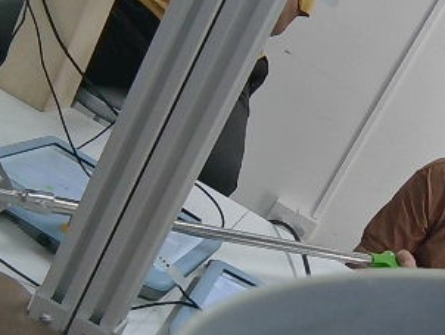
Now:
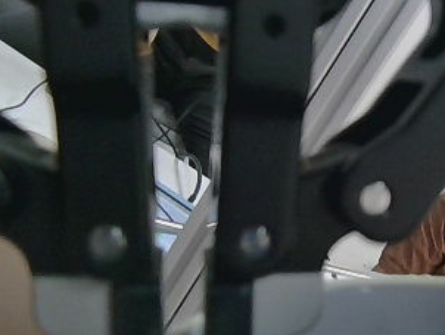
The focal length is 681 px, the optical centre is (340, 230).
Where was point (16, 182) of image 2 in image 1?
out of view
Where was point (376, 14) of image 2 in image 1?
out of view
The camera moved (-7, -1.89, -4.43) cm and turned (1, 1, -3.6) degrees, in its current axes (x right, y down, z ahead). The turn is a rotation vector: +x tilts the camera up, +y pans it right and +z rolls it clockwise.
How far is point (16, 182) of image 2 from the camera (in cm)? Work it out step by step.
Same point in image 1: out of view, so can't triangulate
Depth by eye ≈ 10.4 cm
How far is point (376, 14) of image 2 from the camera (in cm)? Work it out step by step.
Same point in image 1: out of view, so can't triangulate
Depth by eye ≈ 47.1 cm
